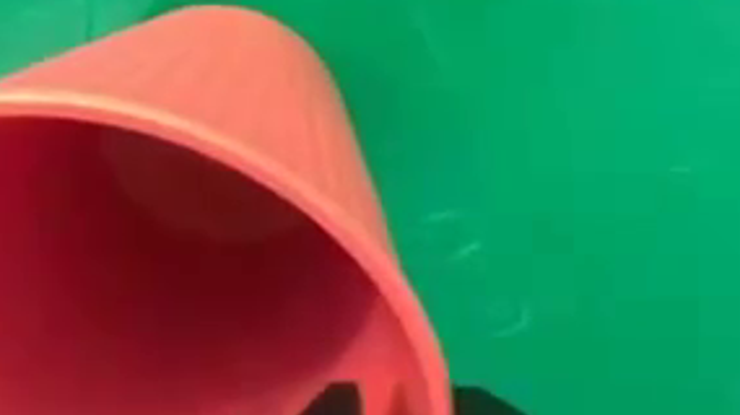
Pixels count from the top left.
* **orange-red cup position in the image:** (79,291)
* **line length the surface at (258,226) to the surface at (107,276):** 4.0 cm
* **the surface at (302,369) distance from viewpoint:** 16.0 cm
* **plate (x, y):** Not in view
